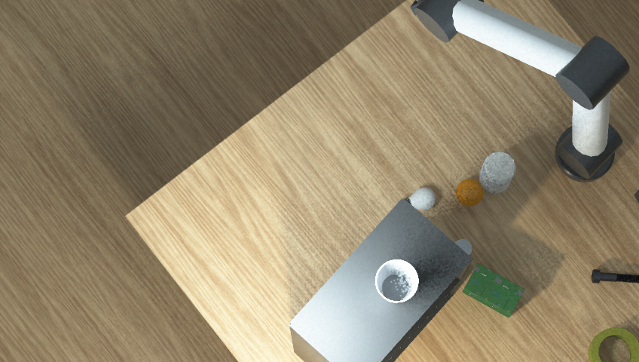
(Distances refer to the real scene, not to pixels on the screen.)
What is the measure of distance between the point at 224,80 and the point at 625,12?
1105 millimetres

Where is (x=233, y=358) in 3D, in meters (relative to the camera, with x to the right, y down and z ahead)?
(-0.226, 0.465, 4.961)

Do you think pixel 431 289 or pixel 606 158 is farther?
pixel 606 158

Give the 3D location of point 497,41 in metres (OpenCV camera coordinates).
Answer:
(0.360, -0.281, 3.819)

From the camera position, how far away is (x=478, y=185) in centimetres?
419.5

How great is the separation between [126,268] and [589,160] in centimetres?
144.1

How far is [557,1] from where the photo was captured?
5.140 metres

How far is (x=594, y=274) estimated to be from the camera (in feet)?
13.692

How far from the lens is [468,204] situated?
419.8cm

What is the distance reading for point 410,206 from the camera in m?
3.705

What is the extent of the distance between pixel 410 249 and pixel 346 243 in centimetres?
54.3

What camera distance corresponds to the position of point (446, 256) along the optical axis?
368.6 cm

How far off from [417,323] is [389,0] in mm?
1454

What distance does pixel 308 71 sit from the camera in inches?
201.03

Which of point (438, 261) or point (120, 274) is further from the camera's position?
point (120, 274)

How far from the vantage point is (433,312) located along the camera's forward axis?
4.180 m

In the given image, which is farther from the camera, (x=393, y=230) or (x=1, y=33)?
(x=1, y=33)
